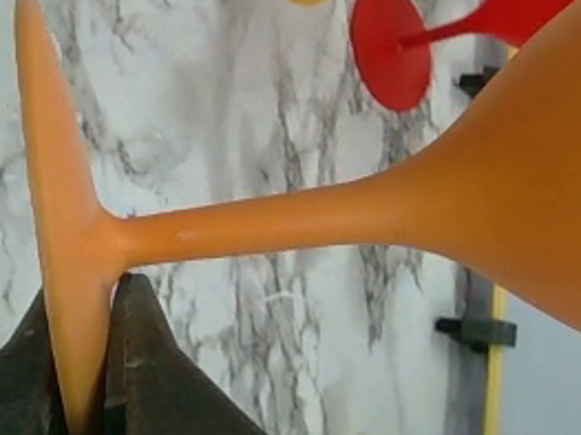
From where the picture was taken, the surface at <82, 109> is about 33 cm away.
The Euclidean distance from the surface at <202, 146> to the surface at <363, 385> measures 16 cm.
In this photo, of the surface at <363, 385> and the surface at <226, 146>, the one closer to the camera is the surface at <226, 146>.
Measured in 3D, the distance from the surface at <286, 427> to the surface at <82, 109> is 18 cm.
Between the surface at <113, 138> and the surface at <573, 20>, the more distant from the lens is the surface at <113, 138>.
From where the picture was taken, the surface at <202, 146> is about 38 cm away.
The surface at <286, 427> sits 41 cm from the camera.
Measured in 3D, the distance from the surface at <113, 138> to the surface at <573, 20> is 24 cm.
